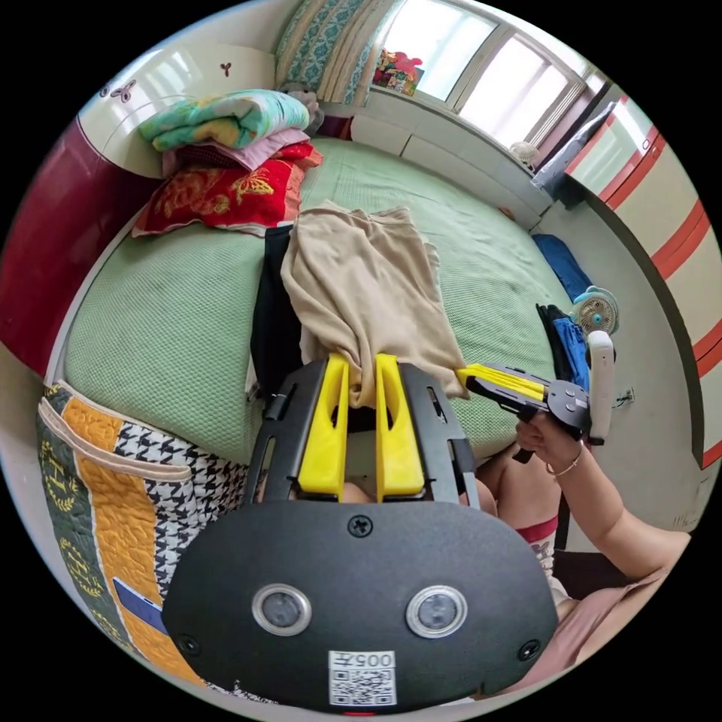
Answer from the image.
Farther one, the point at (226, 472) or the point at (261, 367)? The point at (226, 472).
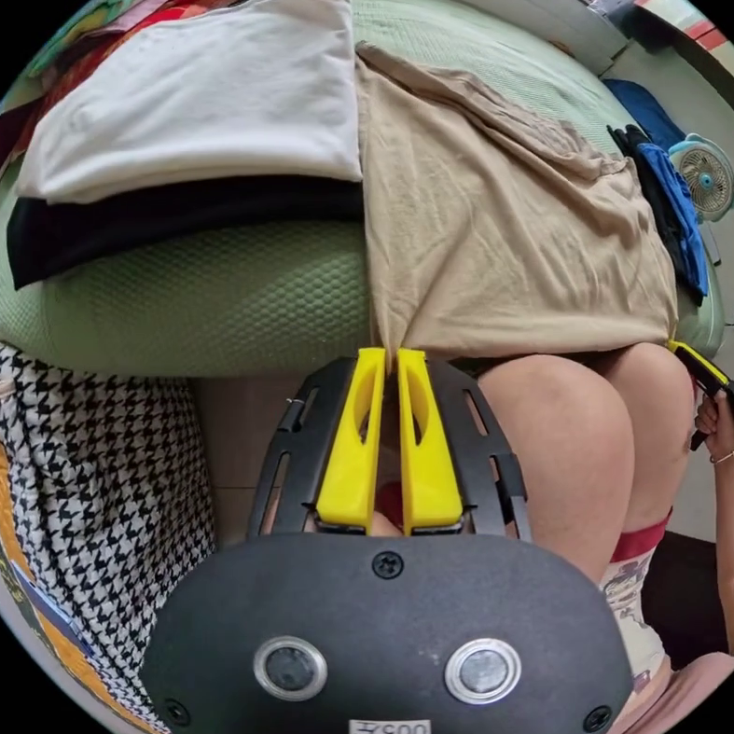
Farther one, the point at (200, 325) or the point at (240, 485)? The point at (240, 485).
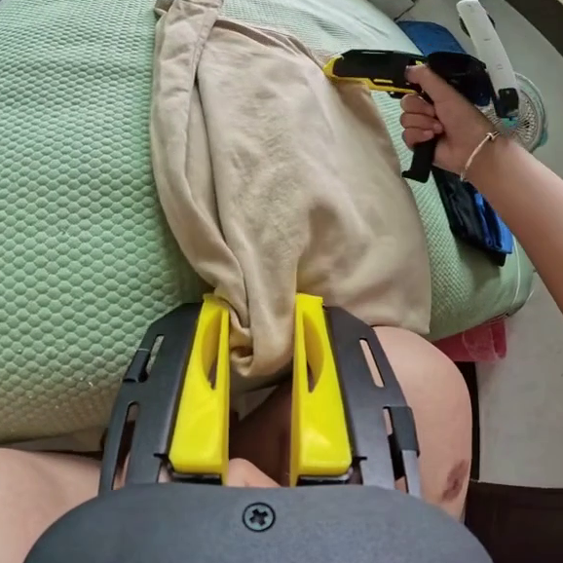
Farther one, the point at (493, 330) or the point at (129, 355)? The point at (493, 330).
